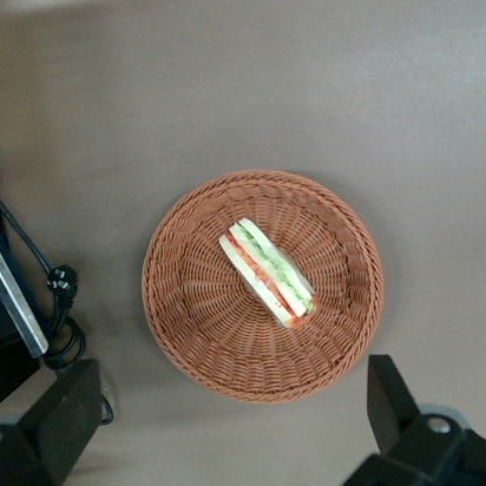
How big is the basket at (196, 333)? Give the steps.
True size ≈ 28.7 cm
Edge pixels: (142, 286), (382, 286)
Size in the image = 382 - 142 = 240 px
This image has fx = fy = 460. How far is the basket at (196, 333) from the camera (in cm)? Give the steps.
Distance = focal length × true size / size in the image = 460 × 28.7 / 240 = 55.0 cm
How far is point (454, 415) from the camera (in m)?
0.632
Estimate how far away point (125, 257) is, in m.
0.606
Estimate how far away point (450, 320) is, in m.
0.612
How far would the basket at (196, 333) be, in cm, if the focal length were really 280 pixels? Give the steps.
Distance = focal length × true size / size in the image = 280 × 28.7 / 240 = 33.5 cm
